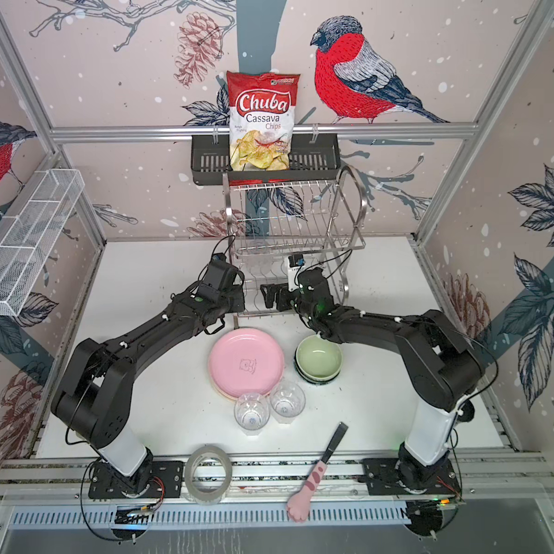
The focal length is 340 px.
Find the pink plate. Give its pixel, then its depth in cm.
(244, 360), 90.8 cm
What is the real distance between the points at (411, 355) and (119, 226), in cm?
106.0
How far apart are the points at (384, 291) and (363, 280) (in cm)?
7.4
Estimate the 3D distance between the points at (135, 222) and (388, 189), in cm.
89.7
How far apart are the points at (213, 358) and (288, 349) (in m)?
0.215
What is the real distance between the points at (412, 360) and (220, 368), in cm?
51.2
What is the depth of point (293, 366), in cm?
86.8
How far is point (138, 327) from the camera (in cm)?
54.7
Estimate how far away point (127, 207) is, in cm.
118.0
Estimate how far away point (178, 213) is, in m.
1.206
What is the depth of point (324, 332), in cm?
72.0
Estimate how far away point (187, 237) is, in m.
1.271
